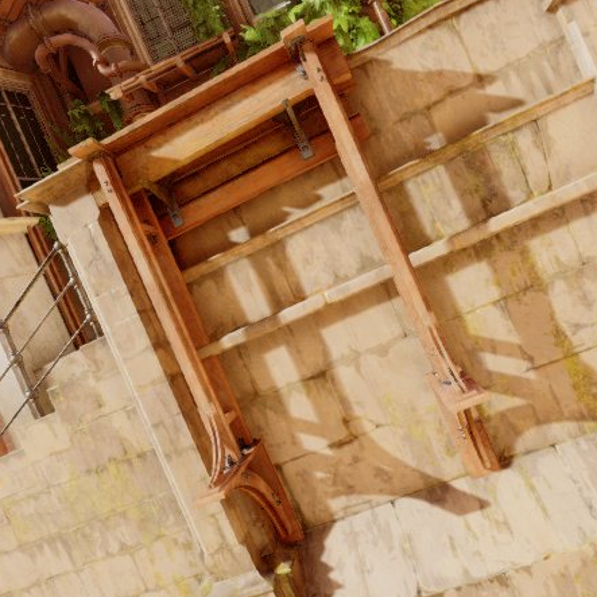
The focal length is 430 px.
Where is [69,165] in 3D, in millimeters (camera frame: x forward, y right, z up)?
(3367, -1750, 1011)

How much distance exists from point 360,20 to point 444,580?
8.98 meters

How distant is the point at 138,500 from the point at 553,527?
3.39m

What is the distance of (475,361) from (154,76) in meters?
6.98

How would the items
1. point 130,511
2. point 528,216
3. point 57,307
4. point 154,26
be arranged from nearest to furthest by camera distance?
point 528,216, point 130,511, point 57,307, point 154,26

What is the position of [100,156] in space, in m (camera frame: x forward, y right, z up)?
(3.31, -1.49, 1.05)

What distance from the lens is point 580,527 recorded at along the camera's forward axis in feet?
9.87

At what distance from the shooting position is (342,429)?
11.8 feet

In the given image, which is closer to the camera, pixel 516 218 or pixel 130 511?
pixel 516 218

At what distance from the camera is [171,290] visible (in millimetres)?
3680

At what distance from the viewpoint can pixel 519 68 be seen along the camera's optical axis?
11.0 ft

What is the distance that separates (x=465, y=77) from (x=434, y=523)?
11.6 feet

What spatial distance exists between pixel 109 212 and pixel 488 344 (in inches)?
129

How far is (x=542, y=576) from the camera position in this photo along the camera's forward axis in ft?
9.81

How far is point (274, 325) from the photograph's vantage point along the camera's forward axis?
3540mm

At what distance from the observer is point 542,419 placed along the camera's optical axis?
11.0 feet

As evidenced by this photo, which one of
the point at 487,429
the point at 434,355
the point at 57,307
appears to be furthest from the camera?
the point at 57,307

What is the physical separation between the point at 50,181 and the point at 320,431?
2.96 metres

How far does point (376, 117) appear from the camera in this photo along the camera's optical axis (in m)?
3.54

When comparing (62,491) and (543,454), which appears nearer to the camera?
(543,454)

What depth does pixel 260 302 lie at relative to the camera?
3694mm

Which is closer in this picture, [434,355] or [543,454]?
[434,355]

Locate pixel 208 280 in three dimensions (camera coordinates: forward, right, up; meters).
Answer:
(3.76, -0.78, 0.14)
